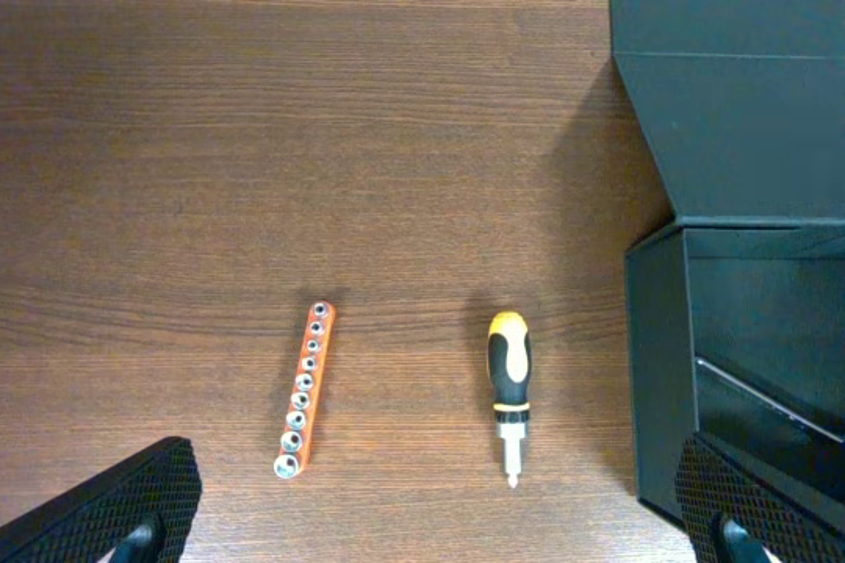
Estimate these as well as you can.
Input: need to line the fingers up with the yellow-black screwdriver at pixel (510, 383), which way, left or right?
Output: right
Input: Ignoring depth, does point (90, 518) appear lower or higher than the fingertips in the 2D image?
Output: lower
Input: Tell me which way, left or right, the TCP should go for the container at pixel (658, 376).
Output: right
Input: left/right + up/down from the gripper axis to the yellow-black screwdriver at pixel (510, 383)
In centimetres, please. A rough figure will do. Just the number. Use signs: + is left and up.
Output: -5, -14
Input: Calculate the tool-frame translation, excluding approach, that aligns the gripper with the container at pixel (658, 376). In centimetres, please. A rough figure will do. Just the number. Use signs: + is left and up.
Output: -14, -13
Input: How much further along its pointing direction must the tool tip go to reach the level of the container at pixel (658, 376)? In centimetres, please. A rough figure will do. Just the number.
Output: 20
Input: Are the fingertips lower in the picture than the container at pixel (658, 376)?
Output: yes
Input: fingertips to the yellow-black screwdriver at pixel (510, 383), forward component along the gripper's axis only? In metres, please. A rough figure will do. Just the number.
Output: 0.21
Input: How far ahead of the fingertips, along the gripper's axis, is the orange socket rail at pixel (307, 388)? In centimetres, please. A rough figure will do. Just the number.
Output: 21
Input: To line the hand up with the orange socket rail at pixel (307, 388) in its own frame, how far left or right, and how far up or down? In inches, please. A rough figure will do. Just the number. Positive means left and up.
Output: +4, -6
